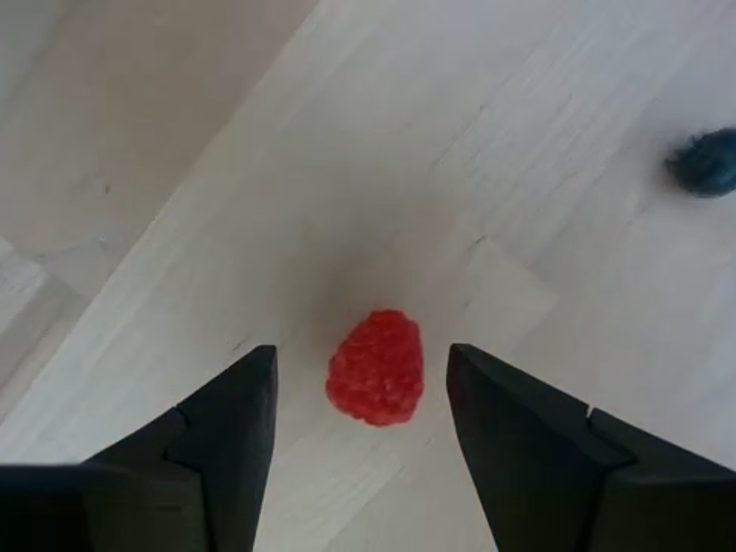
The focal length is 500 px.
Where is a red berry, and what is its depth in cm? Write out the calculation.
Position in the image: (377, 368)
Opposite edges: (374, 312), (374, 425)
Size in the image = 425 − 312 = 113 px
Physical size ≈ 2.8 cm
Depth = focal length × physical size ÷ size in the image = 500 × 2.8 ÷ 113 = 12.4 cm
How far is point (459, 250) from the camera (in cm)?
12.8
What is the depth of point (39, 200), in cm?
13.0
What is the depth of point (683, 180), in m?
0.120
